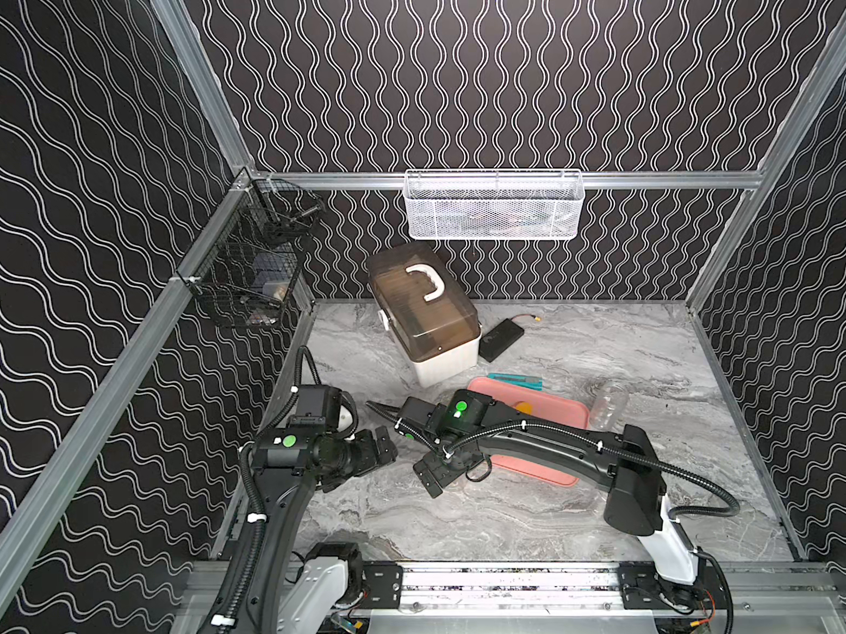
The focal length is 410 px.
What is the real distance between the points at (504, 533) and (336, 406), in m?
0.446
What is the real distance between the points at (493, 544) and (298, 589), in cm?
37.9
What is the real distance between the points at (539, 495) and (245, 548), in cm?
59.0
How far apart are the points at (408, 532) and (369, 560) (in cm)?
8.8
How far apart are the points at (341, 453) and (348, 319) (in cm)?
64.2
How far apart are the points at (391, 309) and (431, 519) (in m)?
0.465
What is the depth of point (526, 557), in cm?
79.6
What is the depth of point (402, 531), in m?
0.825
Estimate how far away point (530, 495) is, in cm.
87.2
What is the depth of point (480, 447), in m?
0.530
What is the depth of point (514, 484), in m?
0.886
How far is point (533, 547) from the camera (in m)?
0.807
